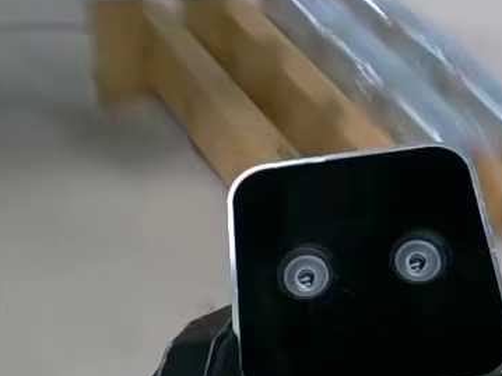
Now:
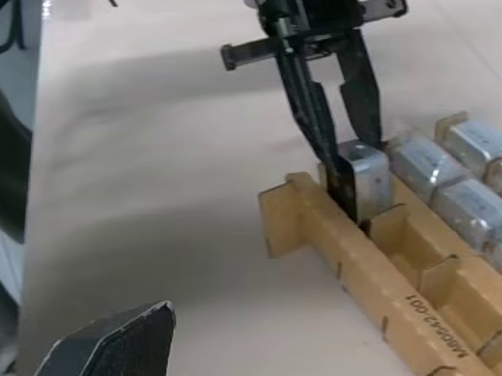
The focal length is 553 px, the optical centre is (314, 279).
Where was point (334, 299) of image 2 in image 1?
[180, 158]
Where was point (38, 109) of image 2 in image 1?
out of view
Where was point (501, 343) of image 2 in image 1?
hidden
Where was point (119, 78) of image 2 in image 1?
out of view
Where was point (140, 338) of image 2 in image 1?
on the gripper
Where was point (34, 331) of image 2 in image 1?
out of view
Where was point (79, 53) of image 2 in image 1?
out of view
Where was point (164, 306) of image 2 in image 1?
on the gripper
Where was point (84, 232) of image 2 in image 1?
out of view
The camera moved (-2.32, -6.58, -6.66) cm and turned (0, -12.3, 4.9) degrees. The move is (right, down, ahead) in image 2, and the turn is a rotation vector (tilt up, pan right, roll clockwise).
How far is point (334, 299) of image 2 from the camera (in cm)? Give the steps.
Same point in image 1: (180, 158)
Lens distortion: small
With the camera's turn undone = (180, 158) rotated by (0, 12.3, -4.9) degrees = (292, 168)
Disparity in y = 168 - 299 = -131 px
Pixels from centre = 168 - 279 = -111 px
Depth = (focal length · move down - pixels from centre · move ahead) / disparity = (553 · (-6.58) - (-111) · (-6.66)) / (-131) = (-3638.74 - 739.26) / (-131) = -4378 / (-131) = 33.4 cm
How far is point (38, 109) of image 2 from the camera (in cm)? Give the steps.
Same point in image 1: out of view, so can't triangulate
Estimated depth ≈ 46.2 cm
